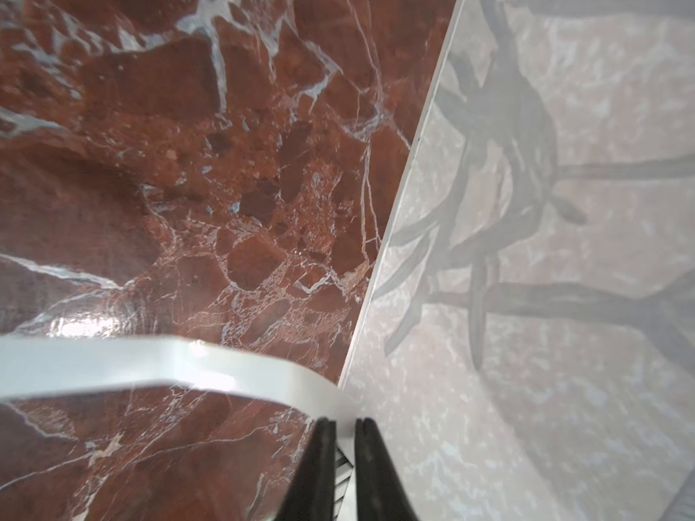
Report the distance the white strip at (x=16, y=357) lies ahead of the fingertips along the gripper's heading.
Approximately 3.1 cm.

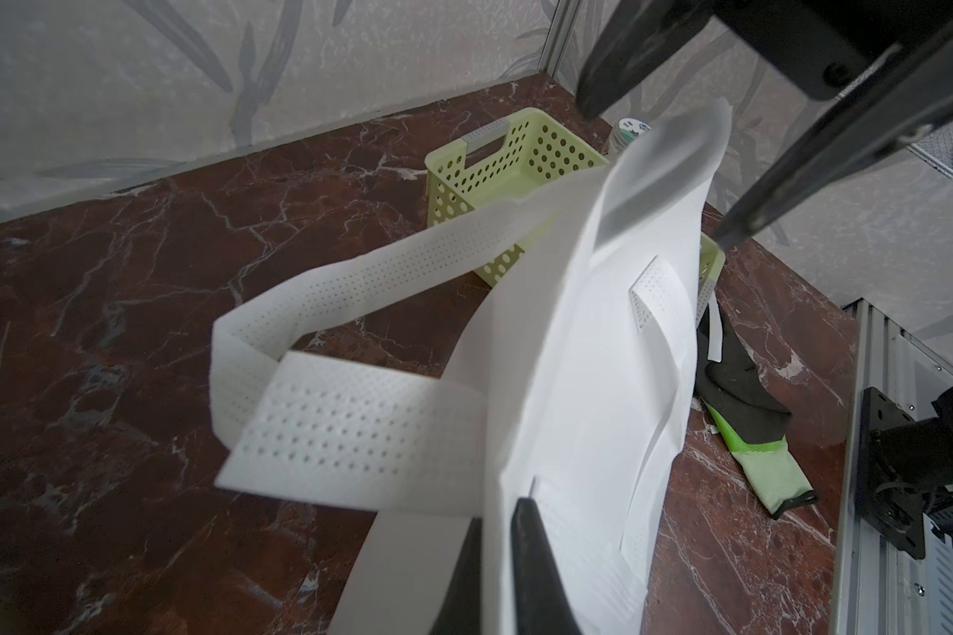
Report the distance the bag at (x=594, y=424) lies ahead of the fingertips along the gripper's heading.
Approximately 5.7 cm.

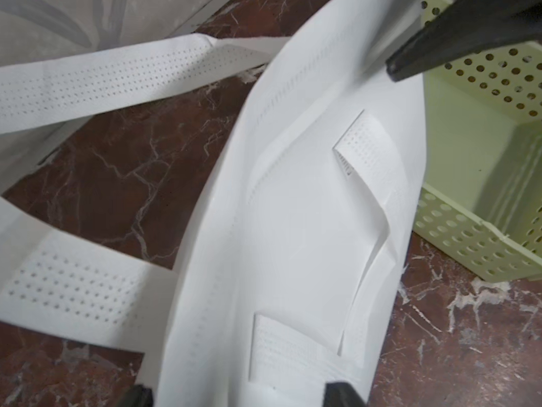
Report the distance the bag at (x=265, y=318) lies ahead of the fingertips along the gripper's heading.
Approximately 3.1 cm.

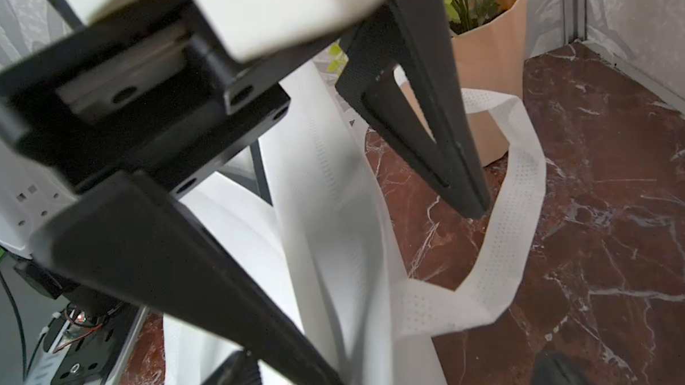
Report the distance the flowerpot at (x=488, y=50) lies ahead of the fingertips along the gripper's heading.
Approximately 33.2 cm.

